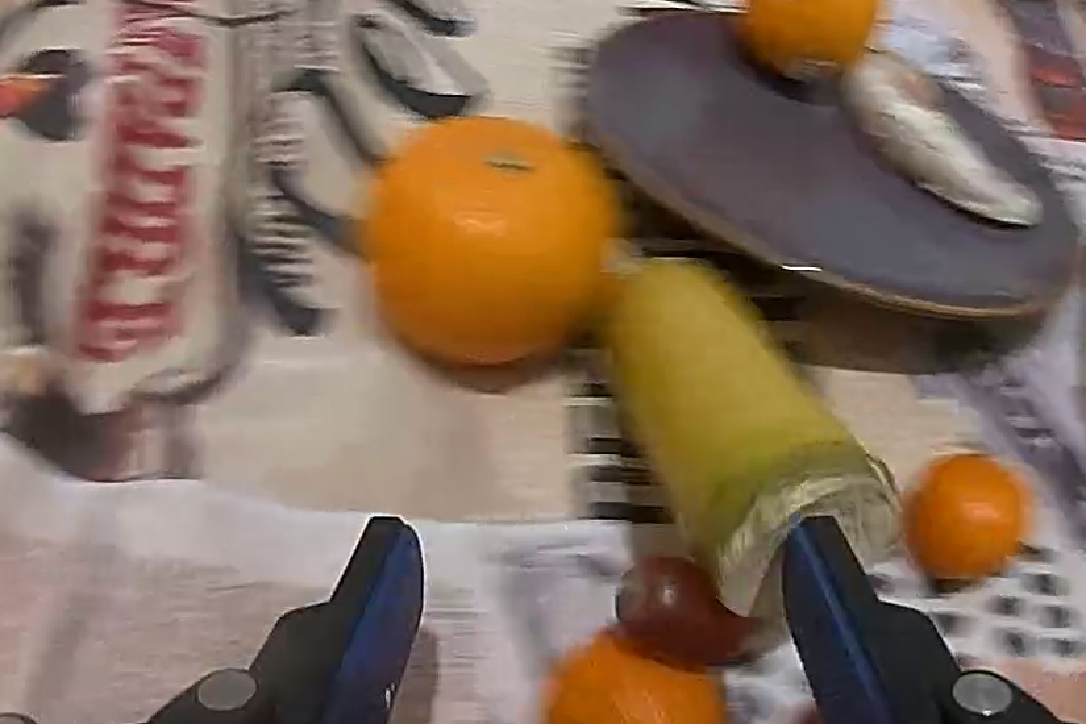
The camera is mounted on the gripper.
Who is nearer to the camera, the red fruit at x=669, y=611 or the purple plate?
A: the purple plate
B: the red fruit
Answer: B
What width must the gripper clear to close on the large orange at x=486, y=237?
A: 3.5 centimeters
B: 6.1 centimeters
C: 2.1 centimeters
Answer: B
